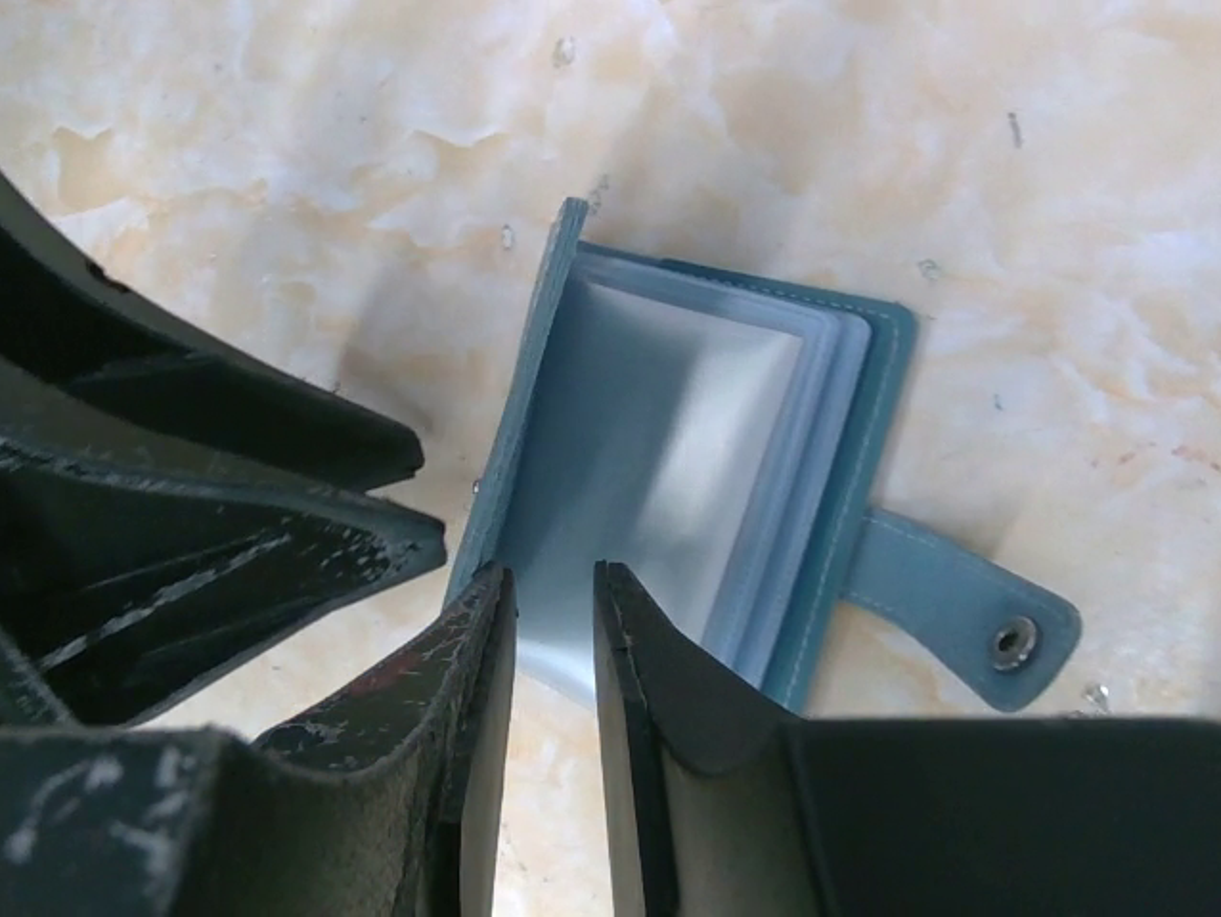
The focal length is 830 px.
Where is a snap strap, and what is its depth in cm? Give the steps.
Location: (975, 619)
Edge pixels: (934, 656), (984, 559)
Size in pixels = √((984 - 934)² + (656 - 559)²) = 109 px
Actual size ≈ 2.2 cm
Distance = focal length · actual size / size in pixels = 830 · 2.2 / 109 = 16.8 cm
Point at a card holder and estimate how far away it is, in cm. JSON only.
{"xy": [688, 460], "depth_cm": 18.5}
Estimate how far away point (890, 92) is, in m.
0.174
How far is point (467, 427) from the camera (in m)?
0.218
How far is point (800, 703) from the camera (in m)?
0.183
